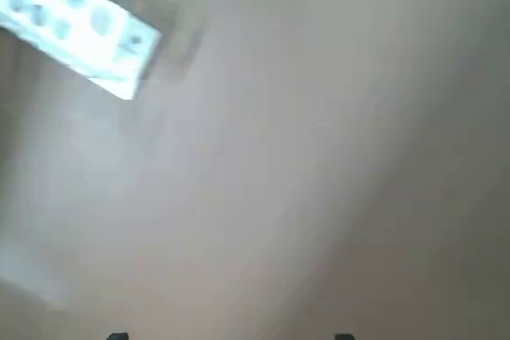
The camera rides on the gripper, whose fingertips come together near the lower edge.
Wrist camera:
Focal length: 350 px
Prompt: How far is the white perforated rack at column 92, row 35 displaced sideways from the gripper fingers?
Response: The lateral offset of the white perforated rack at column 92, row 35 from the gripper fingertips is 17.0 cm left.

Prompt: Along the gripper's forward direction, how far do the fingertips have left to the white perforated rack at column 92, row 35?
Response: The remaining forward travel before the fingers are even with the white perforated rack at column 92, row 35 is 25.0 cm.

